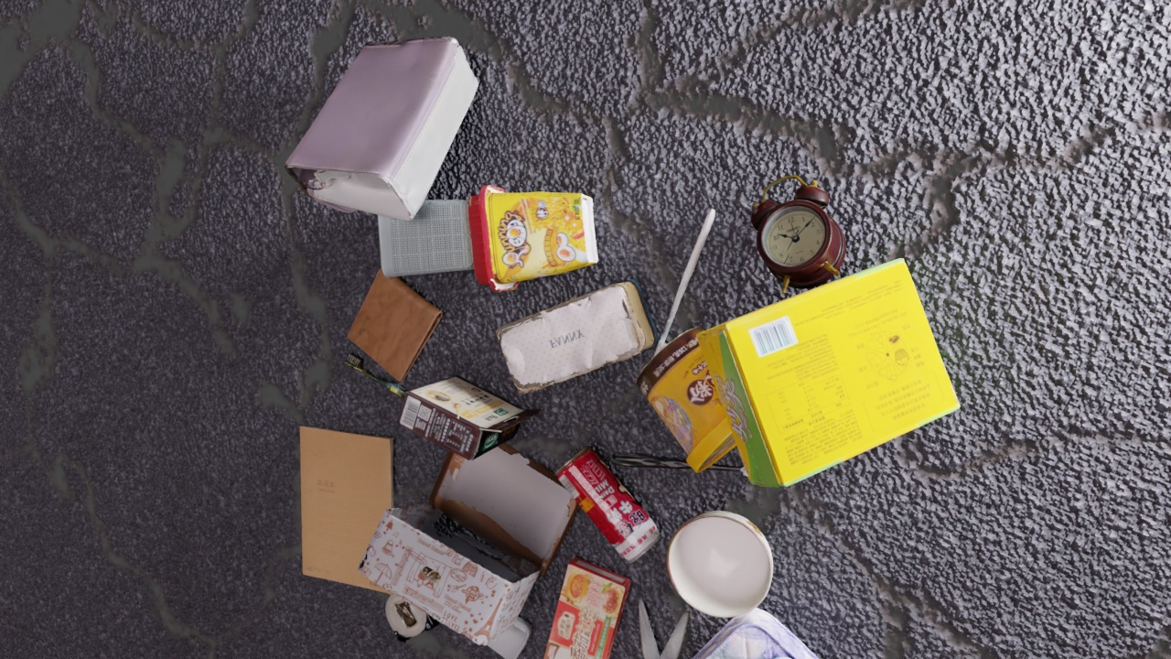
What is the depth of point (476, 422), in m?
0.95
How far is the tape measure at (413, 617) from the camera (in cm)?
109.1
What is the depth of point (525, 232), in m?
0.88
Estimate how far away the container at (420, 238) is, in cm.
98.4
